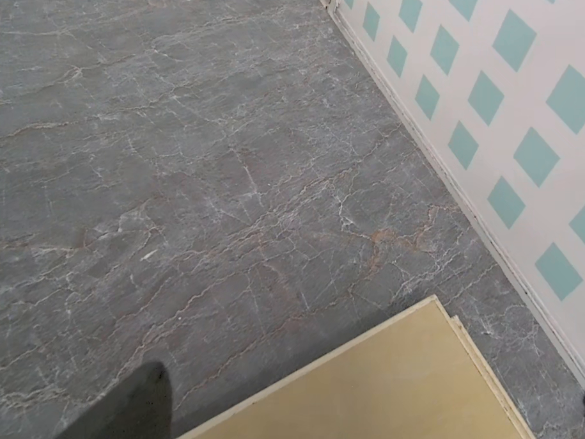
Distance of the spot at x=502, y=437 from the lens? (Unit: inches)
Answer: roughly 8.1 in
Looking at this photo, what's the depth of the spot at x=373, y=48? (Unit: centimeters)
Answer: roughly 44.9 cm
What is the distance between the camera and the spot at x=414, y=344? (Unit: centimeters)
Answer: roughly 22.9 cm
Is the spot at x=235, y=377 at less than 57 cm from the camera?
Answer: yes
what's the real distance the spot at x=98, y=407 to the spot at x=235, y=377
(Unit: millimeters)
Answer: roughly 144 mm
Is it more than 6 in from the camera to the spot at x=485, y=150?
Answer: yes
